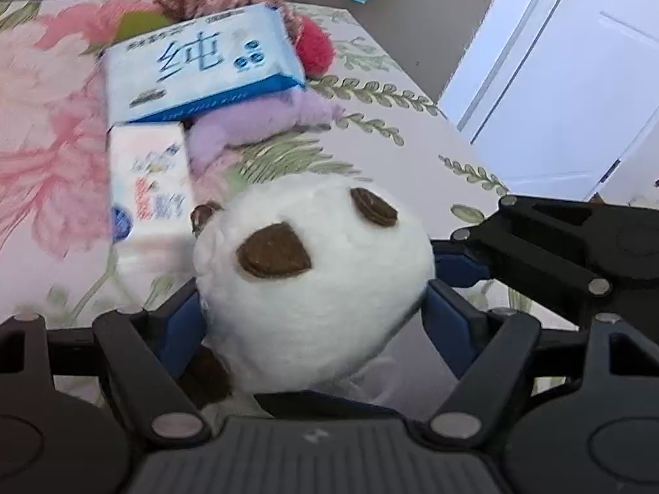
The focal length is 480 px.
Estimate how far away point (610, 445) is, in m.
0.049
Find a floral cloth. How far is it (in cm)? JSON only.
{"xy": [8, 228], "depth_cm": 20.1}
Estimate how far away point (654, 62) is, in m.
0.940
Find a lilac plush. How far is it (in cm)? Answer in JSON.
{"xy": [249, 121], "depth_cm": 28.0}
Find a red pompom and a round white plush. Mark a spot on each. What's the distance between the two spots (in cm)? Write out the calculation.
Red pompom: pixel (316, 53), depth ≈ 35.5 cm
Round white plush: pixel (302, 331), depth ≈ 12.5 cm
Gap in the image plane ≈ 13.8 cm
Depth gap = 35.5 - 12.5 = 23.0 cm
Total distance = √(gap in the image plane² + depth gap²) = √(13.8² + 23.0²) = 26.8 cm
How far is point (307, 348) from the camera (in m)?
0.125
